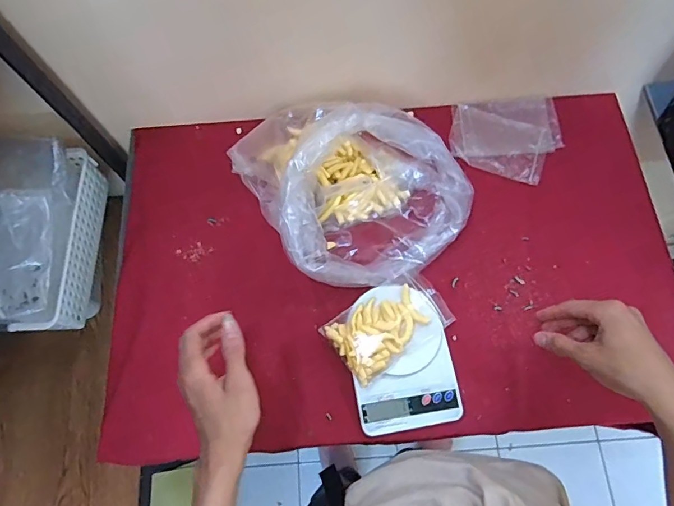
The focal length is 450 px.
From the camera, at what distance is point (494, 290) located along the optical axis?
2.075ft

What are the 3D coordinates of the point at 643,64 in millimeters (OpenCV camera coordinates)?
(475, -292, 693)

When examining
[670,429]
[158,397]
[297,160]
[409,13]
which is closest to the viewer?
[670,429]

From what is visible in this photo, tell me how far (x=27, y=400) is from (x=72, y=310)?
25.1 centimetres

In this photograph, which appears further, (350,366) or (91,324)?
(91,324)

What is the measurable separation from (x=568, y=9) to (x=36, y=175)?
84.8cm

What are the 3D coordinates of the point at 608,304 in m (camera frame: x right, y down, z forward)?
(0.276, 0.053, 0.456)

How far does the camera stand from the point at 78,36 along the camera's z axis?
1.906 ft

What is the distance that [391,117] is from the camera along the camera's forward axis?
1.920 ft

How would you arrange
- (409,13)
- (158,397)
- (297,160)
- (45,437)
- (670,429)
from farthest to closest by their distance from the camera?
(45,437) → (409,13) → (158,397) → (297,160) → (670,429)

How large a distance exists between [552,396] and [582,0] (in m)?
0.58

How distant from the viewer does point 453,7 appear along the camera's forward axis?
0.68m

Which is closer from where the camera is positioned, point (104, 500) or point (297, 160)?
point (297, 160)

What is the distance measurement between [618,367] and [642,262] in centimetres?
30.0

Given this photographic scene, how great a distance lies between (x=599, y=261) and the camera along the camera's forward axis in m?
0.65

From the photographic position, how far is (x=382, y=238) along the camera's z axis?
645 millimetres

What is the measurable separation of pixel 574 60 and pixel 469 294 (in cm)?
43.3

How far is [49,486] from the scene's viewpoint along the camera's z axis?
742 mm

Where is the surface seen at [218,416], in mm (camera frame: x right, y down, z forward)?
(-114, 157, 431)

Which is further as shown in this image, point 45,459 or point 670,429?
point 45,459

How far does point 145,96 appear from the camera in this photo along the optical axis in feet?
2.22

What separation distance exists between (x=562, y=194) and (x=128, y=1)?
0.67m

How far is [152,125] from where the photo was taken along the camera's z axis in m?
0.71
